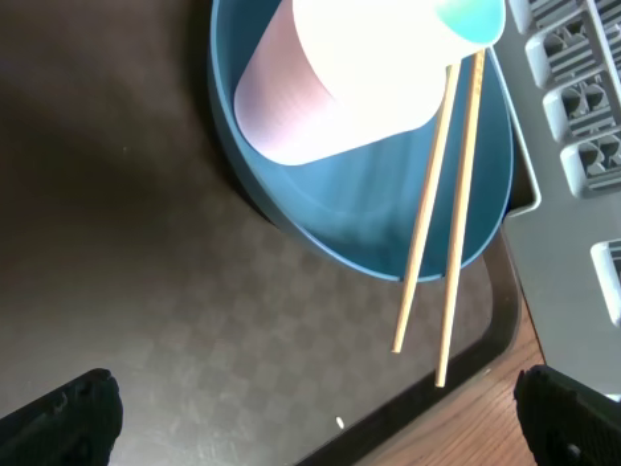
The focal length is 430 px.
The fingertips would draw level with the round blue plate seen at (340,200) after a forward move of 17 centimeters.
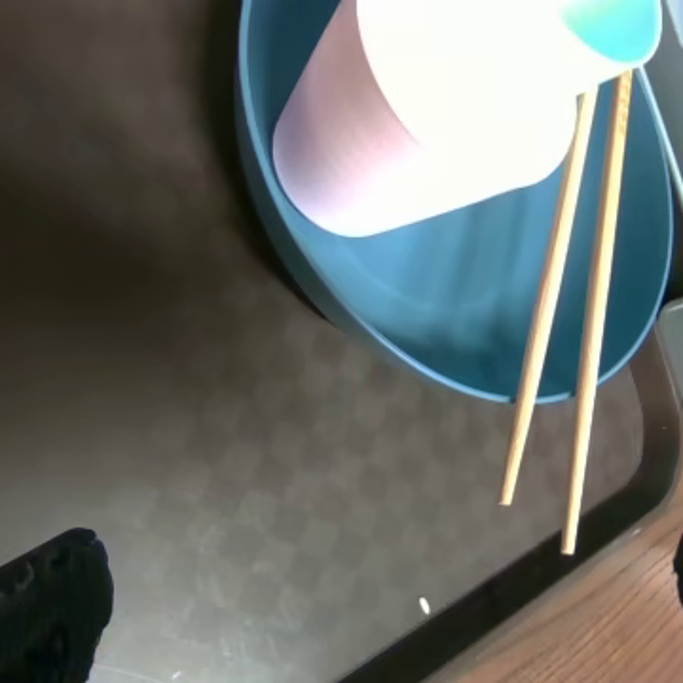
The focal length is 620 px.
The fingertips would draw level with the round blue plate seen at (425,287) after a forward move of 17 centimeters.
